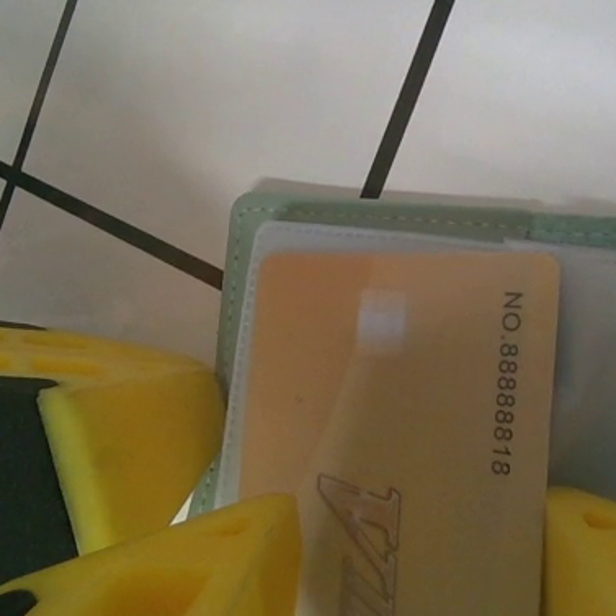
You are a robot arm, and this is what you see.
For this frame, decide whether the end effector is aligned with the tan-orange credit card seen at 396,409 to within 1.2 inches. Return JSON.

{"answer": true}

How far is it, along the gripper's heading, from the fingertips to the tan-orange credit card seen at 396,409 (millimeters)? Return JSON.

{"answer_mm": 9}

